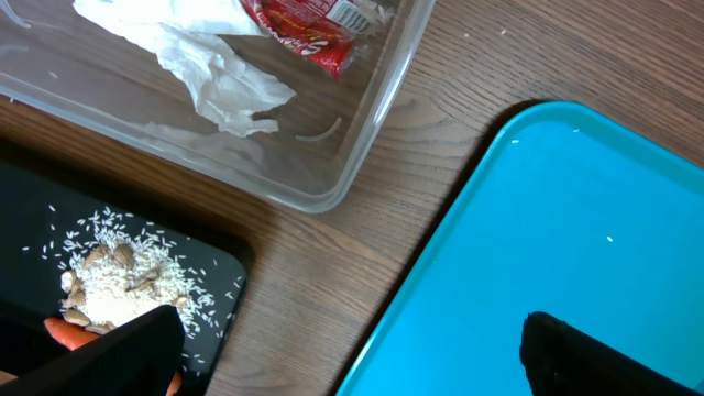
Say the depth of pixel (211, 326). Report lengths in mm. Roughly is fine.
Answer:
326 millimetres or so.
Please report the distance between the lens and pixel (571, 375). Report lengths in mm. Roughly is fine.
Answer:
Approximately 76 millimetres.
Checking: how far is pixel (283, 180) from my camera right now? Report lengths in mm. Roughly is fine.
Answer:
290 millimetres.
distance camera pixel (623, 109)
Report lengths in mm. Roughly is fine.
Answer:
The depth is 264 millimetres.
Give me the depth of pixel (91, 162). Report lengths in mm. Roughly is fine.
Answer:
Depth: 292 millimetres.
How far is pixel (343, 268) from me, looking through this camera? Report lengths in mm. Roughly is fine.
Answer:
Roughly 309 millimetres from the viewpoint.
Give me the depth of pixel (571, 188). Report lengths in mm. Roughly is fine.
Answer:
Looks like 280 millimetres.
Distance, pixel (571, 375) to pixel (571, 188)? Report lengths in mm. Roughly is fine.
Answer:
That's roughly 244 millimetres.
